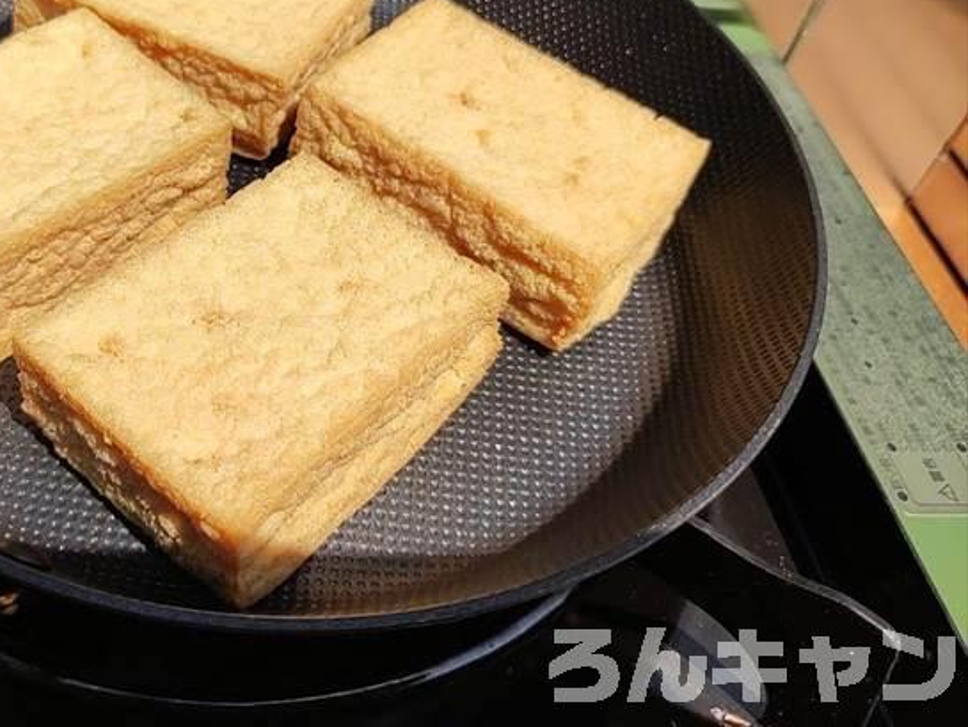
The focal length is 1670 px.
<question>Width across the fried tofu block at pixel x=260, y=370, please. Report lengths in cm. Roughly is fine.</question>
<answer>Width-wise, the fried tofu block at pixel x=260, y=370 comes in at 7 cm.</answer>
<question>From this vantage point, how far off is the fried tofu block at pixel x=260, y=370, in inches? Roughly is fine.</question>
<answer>The fried tofu block at pixel x=260, y=370 lies at roughly 14 in from the camera.</answer>
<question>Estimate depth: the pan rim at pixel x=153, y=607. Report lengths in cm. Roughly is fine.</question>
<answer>In this image, the depth of the pan rim at pixel x=153, y=607 is roughly 32 cm.</answer>
